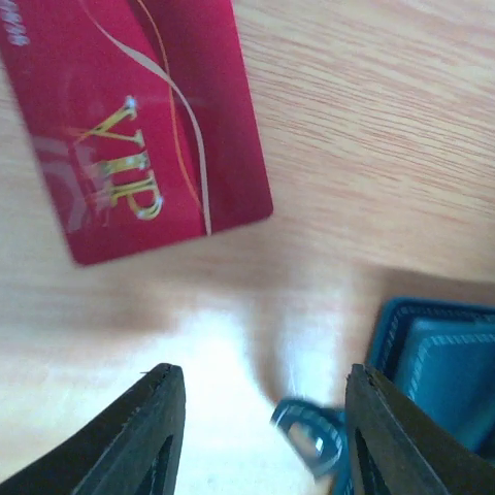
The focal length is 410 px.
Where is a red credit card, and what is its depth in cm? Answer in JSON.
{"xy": [132, 92], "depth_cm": 9.6}
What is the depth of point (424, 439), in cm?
6.1
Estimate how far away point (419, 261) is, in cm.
12.7
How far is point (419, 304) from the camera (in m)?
0.128
